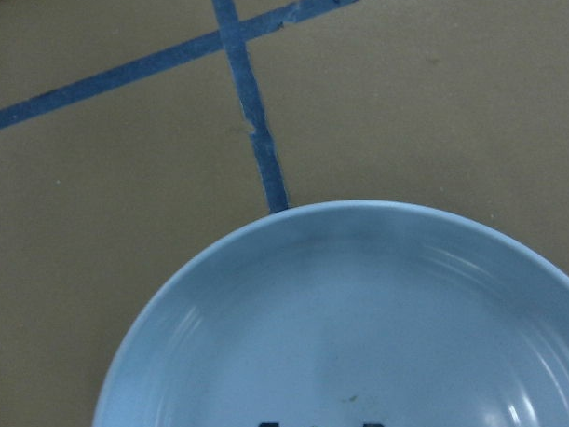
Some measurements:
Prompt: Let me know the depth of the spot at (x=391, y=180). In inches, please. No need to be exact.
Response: Approximately 7 in

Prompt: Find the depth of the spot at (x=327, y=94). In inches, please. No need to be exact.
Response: Approximately 7 in

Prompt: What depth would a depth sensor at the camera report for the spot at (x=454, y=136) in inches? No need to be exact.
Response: Approximately 7 in

